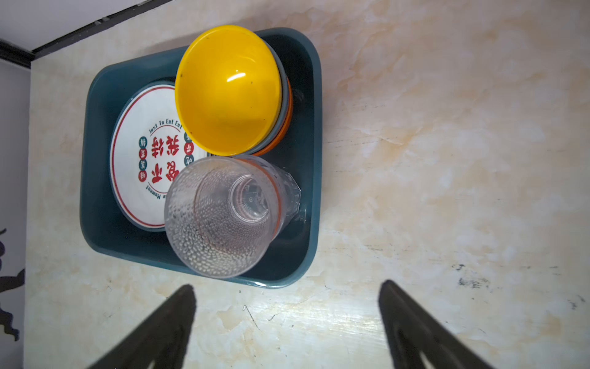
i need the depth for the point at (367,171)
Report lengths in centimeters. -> The point at (367,171) sits about 24.6 centimeters away.
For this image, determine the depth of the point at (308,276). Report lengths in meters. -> Roughly 0.264 meters from the viewpoint.
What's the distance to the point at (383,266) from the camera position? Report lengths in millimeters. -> Around 236 millimeters.
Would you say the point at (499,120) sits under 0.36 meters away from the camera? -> Yes
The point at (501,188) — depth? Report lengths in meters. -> Estimated at 0.205 meters.
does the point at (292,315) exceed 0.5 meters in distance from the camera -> No
